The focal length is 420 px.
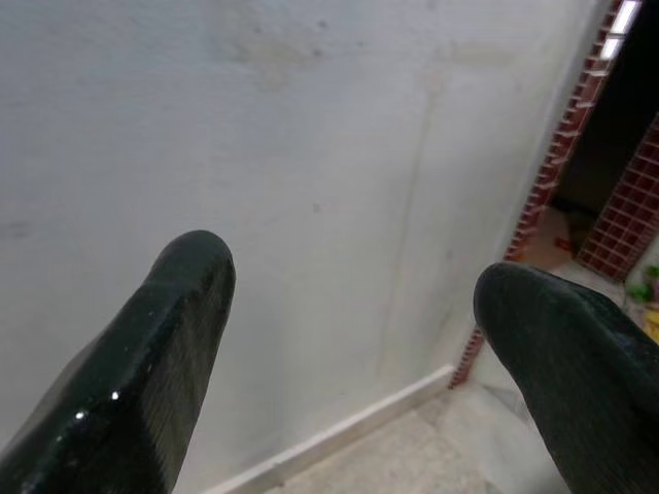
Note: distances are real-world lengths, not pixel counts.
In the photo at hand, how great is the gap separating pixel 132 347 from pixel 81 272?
435mm

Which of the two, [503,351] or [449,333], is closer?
[503,351]

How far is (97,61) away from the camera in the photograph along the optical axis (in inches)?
13.71

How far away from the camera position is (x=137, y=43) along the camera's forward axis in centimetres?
35.8

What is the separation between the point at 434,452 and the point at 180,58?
37.09 inches

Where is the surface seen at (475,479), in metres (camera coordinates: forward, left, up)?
(0.926, -0.313, -0.514)

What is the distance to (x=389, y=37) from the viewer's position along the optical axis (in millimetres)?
485

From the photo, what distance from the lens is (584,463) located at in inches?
2.72

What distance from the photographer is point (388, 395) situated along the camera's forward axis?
92.5 centimetres

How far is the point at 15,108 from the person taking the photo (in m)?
0.34

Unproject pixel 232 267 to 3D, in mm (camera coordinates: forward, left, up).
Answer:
(101, 24, -5)

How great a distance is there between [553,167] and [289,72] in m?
0.58

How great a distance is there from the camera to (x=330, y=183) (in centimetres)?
54.1

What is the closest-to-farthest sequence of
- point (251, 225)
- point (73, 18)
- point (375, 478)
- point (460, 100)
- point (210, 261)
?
point (210, 261)
point (73, 18)
point (251, 225)
point (460, 100)
point (375, 478)

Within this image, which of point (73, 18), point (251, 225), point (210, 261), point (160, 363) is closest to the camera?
point (160, 363)

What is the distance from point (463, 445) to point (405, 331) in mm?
370

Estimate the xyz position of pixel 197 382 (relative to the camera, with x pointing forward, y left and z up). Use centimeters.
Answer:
(7.8, 2.5, -2.5)

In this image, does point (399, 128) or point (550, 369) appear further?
point (399, 128)

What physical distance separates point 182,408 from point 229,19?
40.1 centimetres

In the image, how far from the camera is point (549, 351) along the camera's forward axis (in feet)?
0.26

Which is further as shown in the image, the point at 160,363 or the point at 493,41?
the point at 493,41

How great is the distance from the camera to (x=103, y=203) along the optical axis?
16.03 inches

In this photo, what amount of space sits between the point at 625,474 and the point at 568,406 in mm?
12
